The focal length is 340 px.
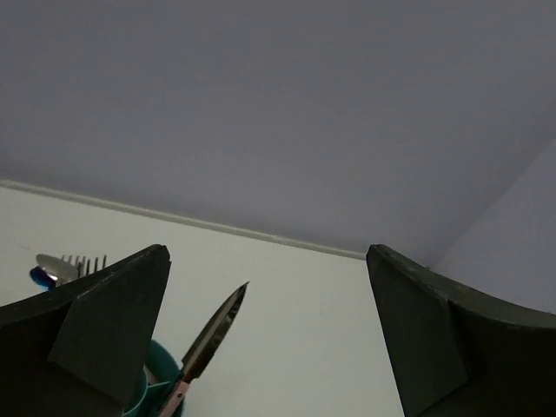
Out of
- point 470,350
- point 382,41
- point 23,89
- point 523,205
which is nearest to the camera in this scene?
point 470,350

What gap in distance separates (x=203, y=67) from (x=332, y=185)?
380mm

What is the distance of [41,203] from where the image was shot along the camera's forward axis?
22.94 inches

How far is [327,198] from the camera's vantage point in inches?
32.04

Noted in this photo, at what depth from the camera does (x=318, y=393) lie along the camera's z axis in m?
0.53

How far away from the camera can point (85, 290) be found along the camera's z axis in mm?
92

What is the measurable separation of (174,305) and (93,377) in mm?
476

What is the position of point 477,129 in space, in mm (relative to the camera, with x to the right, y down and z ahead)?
(455, -193, 778)

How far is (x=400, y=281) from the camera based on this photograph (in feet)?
0.35

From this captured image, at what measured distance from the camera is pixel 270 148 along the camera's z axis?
0.70 metres

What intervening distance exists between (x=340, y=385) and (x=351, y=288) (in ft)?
0.86

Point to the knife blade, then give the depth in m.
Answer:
[213, 334], 0.349 m

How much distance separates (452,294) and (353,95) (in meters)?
0.63

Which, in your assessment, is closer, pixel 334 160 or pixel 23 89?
pixel 23 89

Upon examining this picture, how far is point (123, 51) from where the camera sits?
1.734 ft

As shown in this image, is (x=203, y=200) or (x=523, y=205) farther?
(x=523, y=205)

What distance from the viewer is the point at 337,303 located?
0.72m

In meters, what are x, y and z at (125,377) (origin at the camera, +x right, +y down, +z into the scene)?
(-0.049, 0.052, 0.107)
